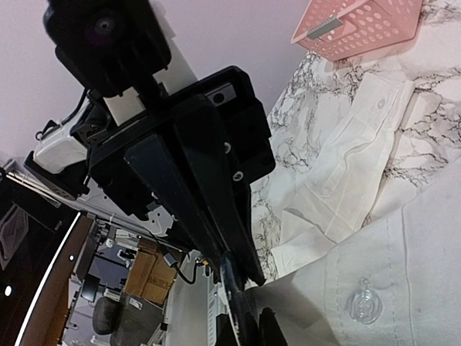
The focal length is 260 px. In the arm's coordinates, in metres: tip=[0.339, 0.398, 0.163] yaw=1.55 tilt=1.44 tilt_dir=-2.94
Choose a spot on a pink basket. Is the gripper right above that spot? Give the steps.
Pink basket: pixel (340, 28)
Spot straight below the gripper: (422, 330)
Error right in the picture ≈ 0.121 m, after correcting for the viewing angle (in raw pixels, the point is left of the landing spot)
Error up in the picture ≈ 0.318 m
Picture right, in the arm's axes = (cos(yaw), sin(yaw)) = (cos(1.55), sin(1.55)) = (0.021, 1.000)
Picture up, in the arm's axes = (-sin(yaw), cos(yaw)) = (-1.000, 0.021)
Move = error right · picture right + error up · picture up = 0.121 · (0.021, 1.000) + 0.318 · (-1.000, 0.021) = (-0.315, 0.128) m
Target = tip + move = (0.339, 0.398) + (-0.315, 0.128) = (0.024, 0.526) m
Distance to move = √((-0.315)² + 0.128²) = 0.340 m
Lined up (within 0.02 m)? 0.340 ≥ 0.02, so no
